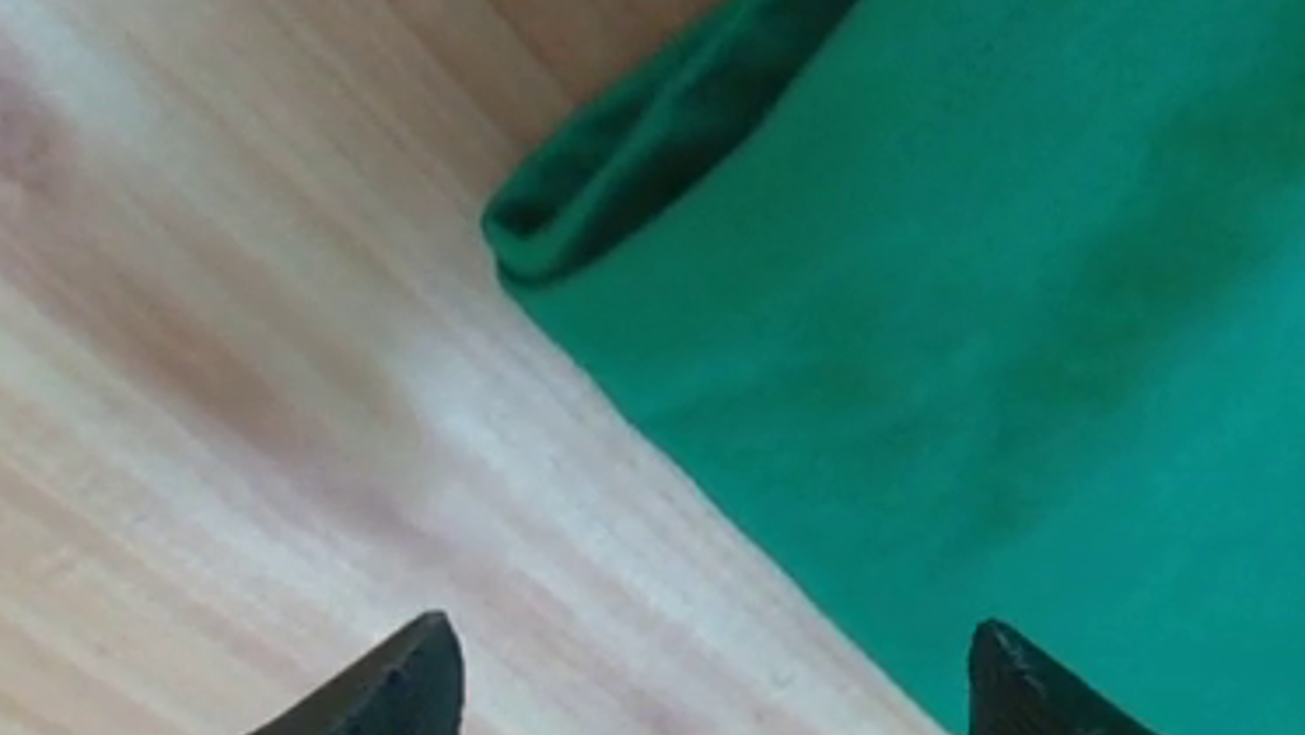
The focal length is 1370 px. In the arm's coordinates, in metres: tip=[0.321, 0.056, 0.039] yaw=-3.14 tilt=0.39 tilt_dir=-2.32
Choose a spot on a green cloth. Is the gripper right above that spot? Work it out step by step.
Green cloth: at (1229, 246)
Spot straight below the gripper: (650, 516)
Gap right in the picture ≈ 0.070 m
Gap up in the picture ≈ 0.033 m
Picture right, in the arm's axes = (cos(yaw), sin(yaw)) = (cos(-3.14), sin(-3.14)) = (-1.000, -0.002)
Picture up, in the arm's axes = (-sin(yaw), cos(yaw)) = (0.002, -1.000)
Move = gap right × picture right + gap up × picture up = 0.070 × (-1.000, -0.002) + 0.033 × (0.002, -1.000) = (-0.070, -0.033) m
New position = tip + move = (0.321, 0.056) + (-0.070, -0.033) = (0.251, 0.023) m
Length of the move = √((-0.070)² + (-0.033)²) = 0.077 m
Lined up (within 0.02 m)? 0.077 ≥ 0.02, so no
